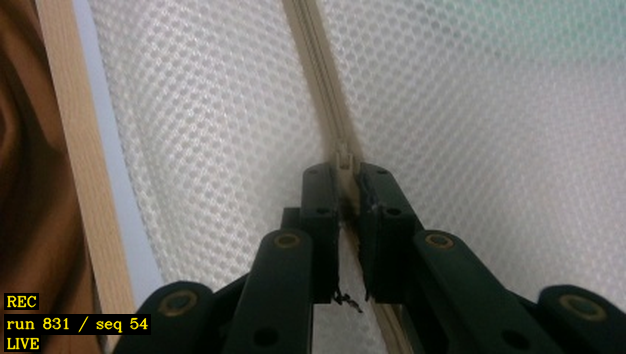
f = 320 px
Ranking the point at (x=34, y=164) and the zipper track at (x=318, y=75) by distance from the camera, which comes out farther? the point at (x=34, y=164)
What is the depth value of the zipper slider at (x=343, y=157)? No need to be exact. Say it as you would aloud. ten centimetres
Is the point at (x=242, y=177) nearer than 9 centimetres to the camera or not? no
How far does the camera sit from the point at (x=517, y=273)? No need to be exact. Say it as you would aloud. eleven centimetres
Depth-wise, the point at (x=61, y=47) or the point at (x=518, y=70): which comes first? the point at (x=518, y=70)
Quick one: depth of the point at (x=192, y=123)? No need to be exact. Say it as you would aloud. twelve centimetres
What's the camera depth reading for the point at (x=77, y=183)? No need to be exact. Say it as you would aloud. fourteen centimetres
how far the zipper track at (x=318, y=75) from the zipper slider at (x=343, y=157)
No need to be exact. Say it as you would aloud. three centimetres
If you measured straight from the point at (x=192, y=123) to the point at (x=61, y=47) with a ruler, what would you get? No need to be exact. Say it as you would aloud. eight centimetres
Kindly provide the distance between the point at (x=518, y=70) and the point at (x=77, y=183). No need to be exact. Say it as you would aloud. nineteen centimetres
